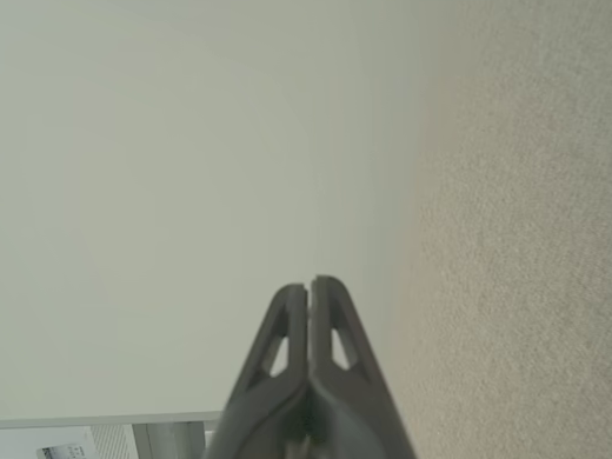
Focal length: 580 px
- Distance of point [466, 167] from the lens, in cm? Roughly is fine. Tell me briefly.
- The depth of point [466, 167] is 30cm.
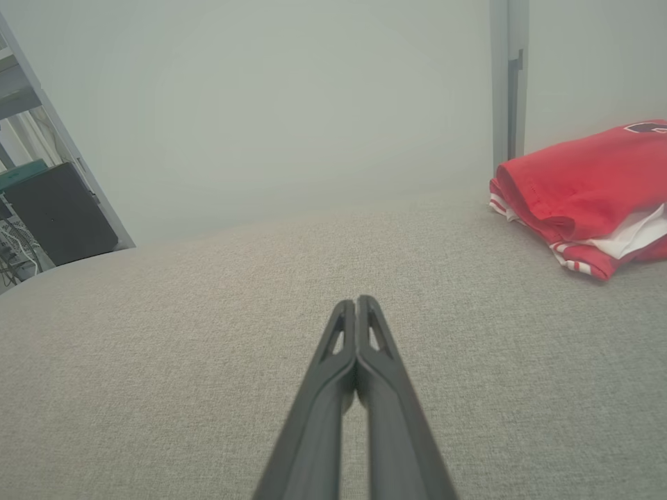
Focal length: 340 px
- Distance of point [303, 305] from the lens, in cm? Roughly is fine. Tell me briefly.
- The depth of point [303, 305] is 30cm.
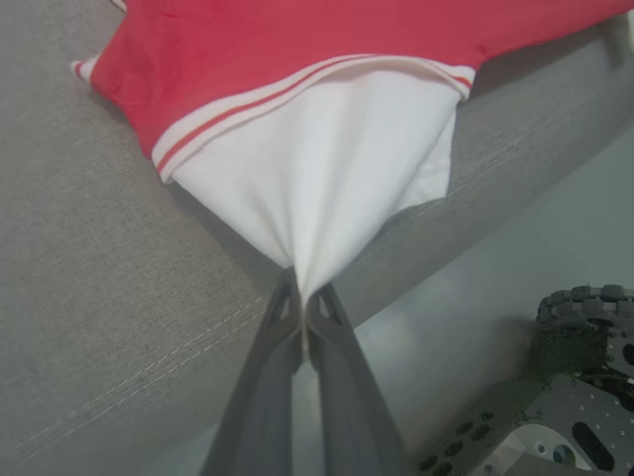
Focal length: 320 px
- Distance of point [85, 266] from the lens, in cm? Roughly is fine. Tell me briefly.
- The depth of point [85, 266] is 15cm.
